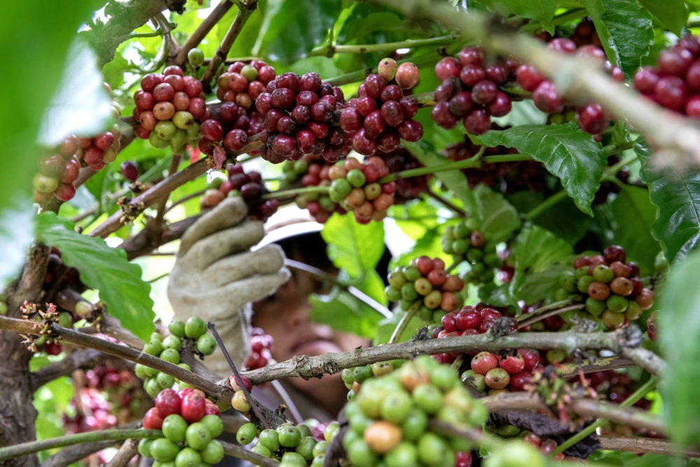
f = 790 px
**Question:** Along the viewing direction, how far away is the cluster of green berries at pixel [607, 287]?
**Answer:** 25.4 inches

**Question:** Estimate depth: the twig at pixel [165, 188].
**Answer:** 27.0 inches

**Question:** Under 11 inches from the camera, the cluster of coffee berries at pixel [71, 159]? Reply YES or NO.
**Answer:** NO

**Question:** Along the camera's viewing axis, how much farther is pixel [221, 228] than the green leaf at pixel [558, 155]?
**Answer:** 8.5 inches

